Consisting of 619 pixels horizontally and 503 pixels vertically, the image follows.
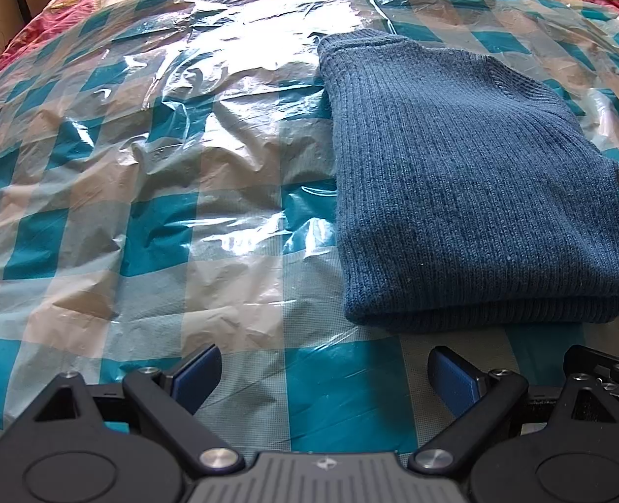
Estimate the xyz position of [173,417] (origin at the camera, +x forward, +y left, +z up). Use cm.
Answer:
(7.1, 3.1, -3.6)

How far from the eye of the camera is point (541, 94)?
22.3 cm

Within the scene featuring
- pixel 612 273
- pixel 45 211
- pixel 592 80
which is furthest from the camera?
pixel 592 80

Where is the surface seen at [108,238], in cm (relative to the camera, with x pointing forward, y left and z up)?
(22.2, 13.6, 1.0)

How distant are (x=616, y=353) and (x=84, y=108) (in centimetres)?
47.1

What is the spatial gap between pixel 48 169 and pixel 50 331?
0.551 feet

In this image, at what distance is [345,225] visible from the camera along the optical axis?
16.6cm

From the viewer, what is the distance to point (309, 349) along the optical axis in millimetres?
170

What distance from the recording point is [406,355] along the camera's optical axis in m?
0.162

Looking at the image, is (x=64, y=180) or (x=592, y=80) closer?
(x=64, y=180)

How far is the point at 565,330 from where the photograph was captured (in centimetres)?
15.9

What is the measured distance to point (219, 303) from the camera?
0.619ft

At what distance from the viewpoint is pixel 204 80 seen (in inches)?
11.98

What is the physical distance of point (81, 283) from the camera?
0.202m

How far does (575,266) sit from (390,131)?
11.3 centimetres

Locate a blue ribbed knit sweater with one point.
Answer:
(470, 184)

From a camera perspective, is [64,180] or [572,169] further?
[64,180]

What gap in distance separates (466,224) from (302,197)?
108 millimetres
